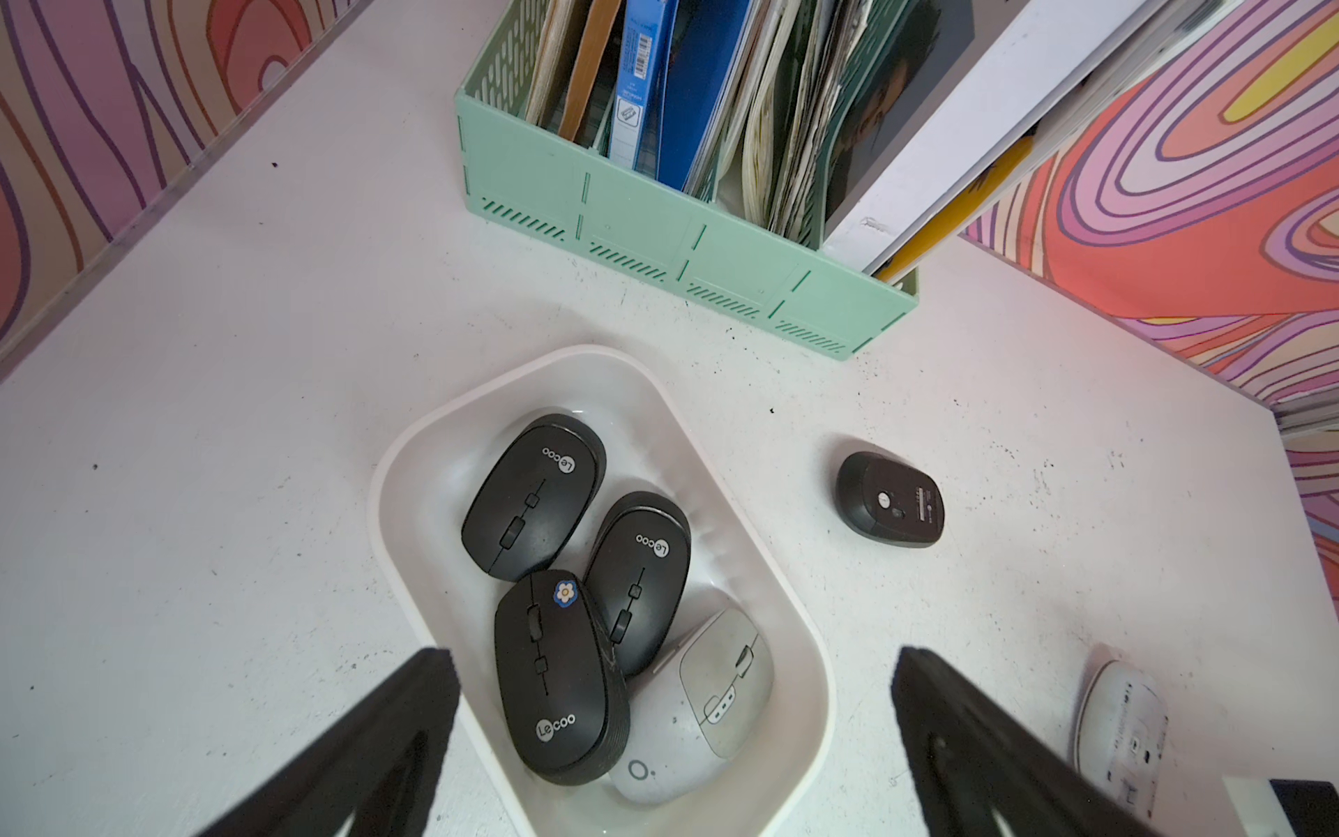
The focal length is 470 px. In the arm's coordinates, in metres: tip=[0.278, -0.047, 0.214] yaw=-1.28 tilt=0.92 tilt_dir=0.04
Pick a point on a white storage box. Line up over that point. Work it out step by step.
White storage box: at (378, 507)
Going straight down, the gripper lands at: (570, 648)
Gap right in the picture ≈ -0.093 m
Gap up in the picture ≈ 0.055 m
Picture right, in the arm's axes = (cos(yaw), sin(yaw)) = (cos(-1.28), sin(-1.28)) = (0.287, -0.958)
Picture up, in the arm's axes = (-sin(yaw), cos(yaw)) = (0.958, 0.287)
Move = gap right × picture right + gap up × picture up = -0.093 × (0.287, -0.958) + 0.055 × (0.958, 0.287) = (0.026, 0.105) m
Target = tip + move = (0.278, -0.047) + (0.026, 0.105) = (0.304, 0.058) m
Distance to move = √(0.026² + 0.105²) = 0.108 m
Lined up already (within 0.02 m)? 0.108 ≥ 0.02, so no
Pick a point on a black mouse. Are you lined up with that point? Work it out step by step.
Black mouse: at (890, 500)
Going straight down, the gripper lands at: (570, 648)
Gap right in the picture ≈ 0.223 m
Gap up in the picture ≈ 0.089 m
Picture right, in the arm's axes = (cos(yaw), sin(yaw)) = (cos(-1.28), sin(-1.28)) = (0.287, -0.958)
Picture up, in the arm's axes = (-sin(yaw), cos(yaw)) = (0.958, 0.287)
Move = gap right × picture right + gap up × picture up = 0.223 × (0.287, -0.958) + 0.089 × (0.958, 0.287) = (0.149, -0.188) m
Target = tip + move = (0.278, -0.047) + (0.149, -0.188) = (0.427, -0.235) m
Distance to move = √(0.149² + (-0.188)²) = 0.240 m
Lined up (within 0.02 m)? 0.240 ≥ 0.02, so no
